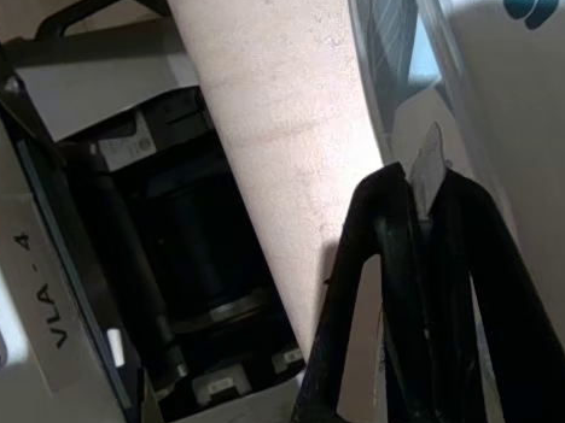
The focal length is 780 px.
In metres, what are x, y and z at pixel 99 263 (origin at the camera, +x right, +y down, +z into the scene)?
(-0.106, 0.030, 0.469)

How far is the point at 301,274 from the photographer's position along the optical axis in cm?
27.4

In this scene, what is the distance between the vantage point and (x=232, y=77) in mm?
275

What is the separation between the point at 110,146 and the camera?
3.006ft

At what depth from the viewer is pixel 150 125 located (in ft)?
2.934

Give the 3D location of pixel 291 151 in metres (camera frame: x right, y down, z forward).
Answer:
(0.004, -0.021, 0.268)

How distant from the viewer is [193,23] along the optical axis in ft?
0.921

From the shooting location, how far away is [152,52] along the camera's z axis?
0.855 metres

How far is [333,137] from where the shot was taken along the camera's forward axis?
262mm

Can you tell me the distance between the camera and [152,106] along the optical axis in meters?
0.875

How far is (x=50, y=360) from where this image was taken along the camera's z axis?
38.9 centimetres

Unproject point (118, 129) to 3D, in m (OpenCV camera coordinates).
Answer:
(-0.182, -0.094, 0.905)
